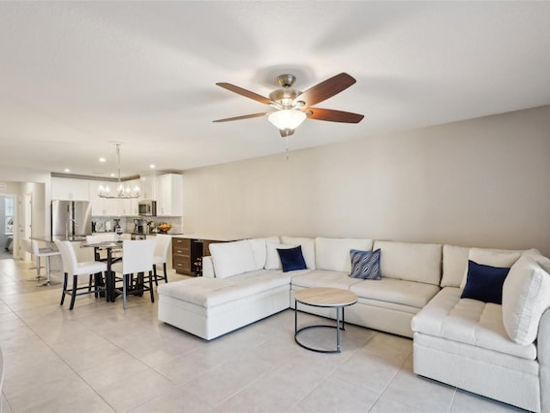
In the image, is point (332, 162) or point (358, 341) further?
point (332, 162)

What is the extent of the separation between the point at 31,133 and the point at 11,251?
9.09m

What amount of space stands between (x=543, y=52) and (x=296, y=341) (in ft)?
10.5

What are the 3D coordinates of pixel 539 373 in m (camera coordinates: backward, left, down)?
(-1.97, -1.79, 1.13)

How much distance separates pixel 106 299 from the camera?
15.5 ft

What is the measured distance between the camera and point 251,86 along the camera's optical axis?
2716mm

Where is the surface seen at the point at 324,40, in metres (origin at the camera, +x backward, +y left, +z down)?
(-1.97, -0.33, -1.09)

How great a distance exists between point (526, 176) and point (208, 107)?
3578 mm

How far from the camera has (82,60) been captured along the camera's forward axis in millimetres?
2257

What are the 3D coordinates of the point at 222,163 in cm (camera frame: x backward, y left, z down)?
(-666, 114, -94)

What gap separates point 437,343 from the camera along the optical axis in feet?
7.74

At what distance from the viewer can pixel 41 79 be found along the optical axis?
2.56m

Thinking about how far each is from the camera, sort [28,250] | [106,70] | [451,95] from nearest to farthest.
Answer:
[106,70]
[451,95]
[28,250]

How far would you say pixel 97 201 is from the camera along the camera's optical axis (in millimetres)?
8738

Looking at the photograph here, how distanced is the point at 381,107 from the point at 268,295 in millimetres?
2606

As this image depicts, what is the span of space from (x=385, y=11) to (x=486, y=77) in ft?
4.70

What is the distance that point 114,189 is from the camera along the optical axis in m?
9.16

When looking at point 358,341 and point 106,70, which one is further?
point 358,341

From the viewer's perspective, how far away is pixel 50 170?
7.59 m

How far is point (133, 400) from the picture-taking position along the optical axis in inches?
88.5

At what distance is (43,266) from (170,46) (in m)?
8.05

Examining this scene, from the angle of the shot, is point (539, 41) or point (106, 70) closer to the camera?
point (539, 41)

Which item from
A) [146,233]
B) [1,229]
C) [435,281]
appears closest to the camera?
[435,281]
